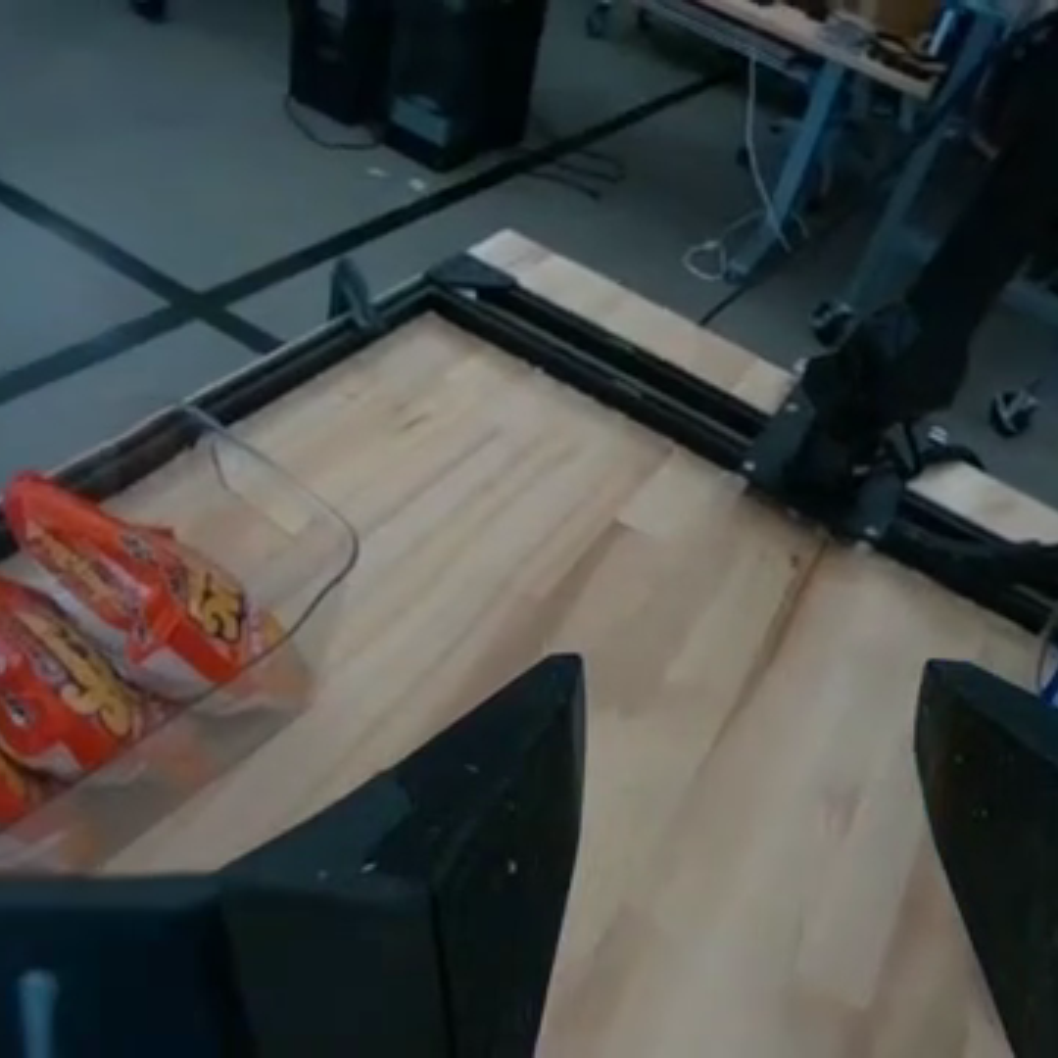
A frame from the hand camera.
If you covered the left half of this photo with your hand, would most of the red-orange packet located at (157, 603) still be visible?
A) yes B) no
B)
If you push the red-orange packet located at (157, 603) toward the centre of the photo, on which side of it are you, left or right?
A) right B) left
B)
